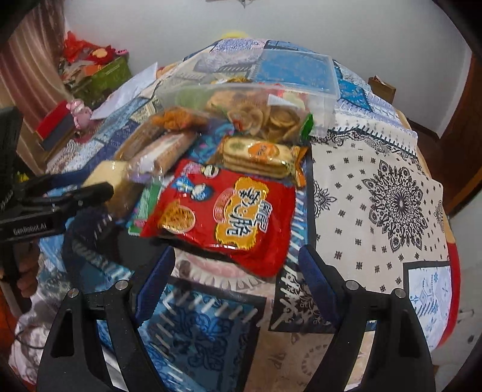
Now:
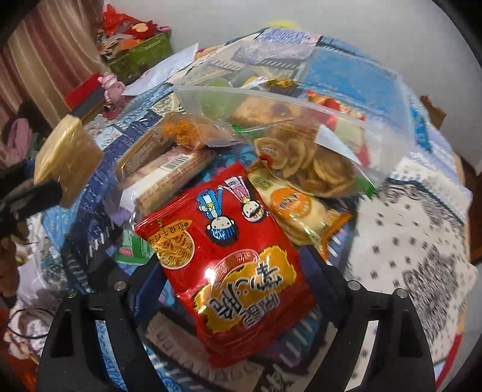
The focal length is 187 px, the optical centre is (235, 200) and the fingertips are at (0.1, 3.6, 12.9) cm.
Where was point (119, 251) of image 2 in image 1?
[133, 223]
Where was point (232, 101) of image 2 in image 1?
[203, 96]
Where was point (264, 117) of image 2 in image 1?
[229, 104]
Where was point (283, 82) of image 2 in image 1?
[239, 79]
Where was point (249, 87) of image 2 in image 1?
[215, 84]
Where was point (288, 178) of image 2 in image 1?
[255, 135]
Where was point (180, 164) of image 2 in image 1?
[177, 139]
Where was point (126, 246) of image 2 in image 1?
[141, 218]
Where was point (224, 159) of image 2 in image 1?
[203, 139]
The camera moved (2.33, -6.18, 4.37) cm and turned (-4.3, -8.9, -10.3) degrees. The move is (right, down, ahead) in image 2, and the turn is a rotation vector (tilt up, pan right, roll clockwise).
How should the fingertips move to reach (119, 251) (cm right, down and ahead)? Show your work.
Match in image 1: (133, 223)
Lens distortion: too large to triangulate
Depth: about 14.5 cm
Right of the camera: about -10.8 cm
Down from the camera: about 4.7 cm
From the fingertips = (right, down, depth) - fingertips = (-10.8, 4.7, 14.5) - (0.1, 3.6, 12.9) = (-10.9, 1.1, 1.6) cm
Would the fingertips close on that exact spot? no
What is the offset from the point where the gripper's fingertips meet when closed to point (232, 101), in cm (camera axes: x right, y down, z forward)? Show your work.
Match in image 1: (203, 96)
Lens distortion: too large to triangulate
Depth: about 16.4 cm
Right of the camera: about -0.3 cm
Down from the camera: about -9.6 cm
From the fingertips = (right, down, depth) - fingertips = (-0.3, -9.6, 16.4) - (0.1, 3.6, 12.9) = (-0.4, -13.2, 3.5) cm
Would the fingertips close on that exact spot? no
